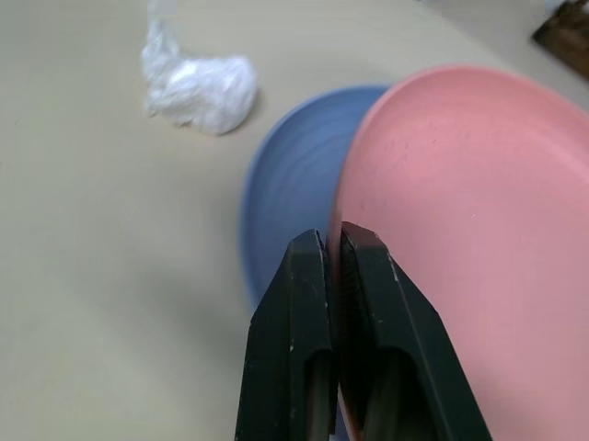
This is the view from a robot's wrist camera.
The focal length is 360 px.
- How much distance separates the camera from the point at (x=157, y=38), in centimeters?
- 15.5 cm
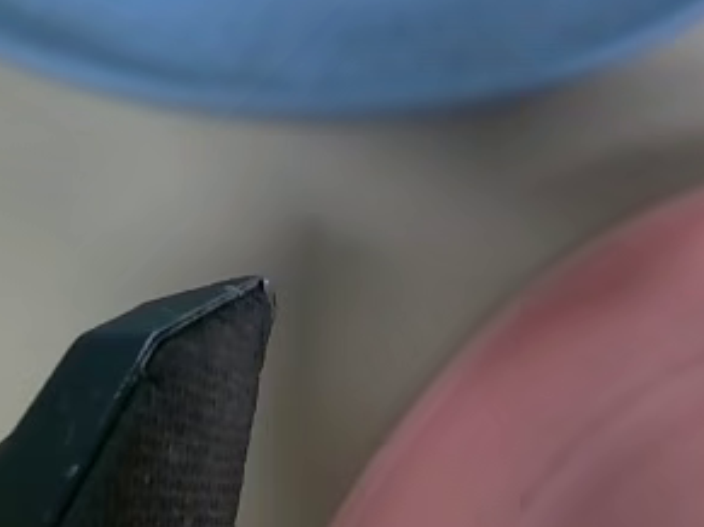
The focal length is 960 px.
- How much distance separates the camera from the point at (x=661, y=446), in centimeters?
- 12.6 cm
